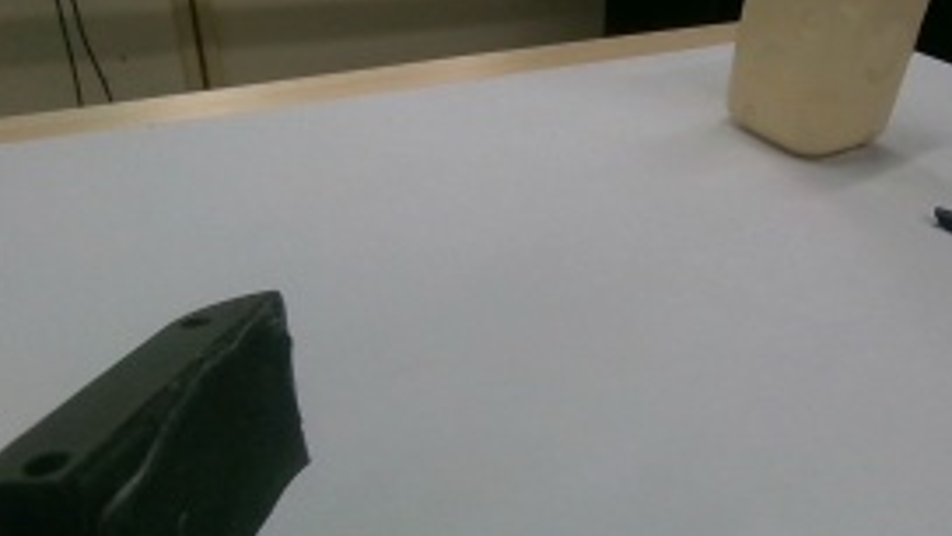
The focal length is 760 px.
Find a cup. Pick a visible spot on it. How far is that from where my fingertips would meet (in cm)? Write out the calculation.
Where the fingertips would meet: at (639, 321), depth ~ 11.4 cm
Cup: at (834, 1), depth ~ 39.7 cm
Forward = object depth - fingertip depth = 39.7 - 11.4 = 28.3 cm
Right of the fingertips ~ 12.6 cm
Down from the fingertips ~ -14.8 cm
Distance = sqrt(forward**2 + right**2 + down**2) = sqrt(28.3**2 + 12.6**2 + (-14.8)**2) = 34.3 cm
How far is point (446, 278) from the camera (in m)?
0.31
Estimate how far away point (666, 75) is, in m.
0.55
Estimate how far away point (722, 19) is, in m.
1.30
